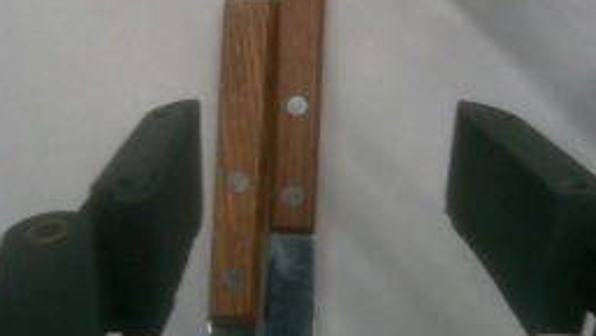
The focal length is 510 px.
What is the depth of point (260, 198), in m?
0.144
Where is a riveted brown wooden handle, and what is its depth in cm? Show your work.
Pixel: (244, 142)
Opposite edges: (218, 158), (267, 161)
Apparent span = √((267 − 218)² + (161 − 158)²) = 49 px
Real span ≈ 1.4 cm
Distance from the camera = focal length × real span / apparent span = 510 × 1.4 / 49 = 14.6 cm
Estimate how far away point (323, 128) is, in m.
0.158
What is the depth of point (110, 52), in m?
0.169
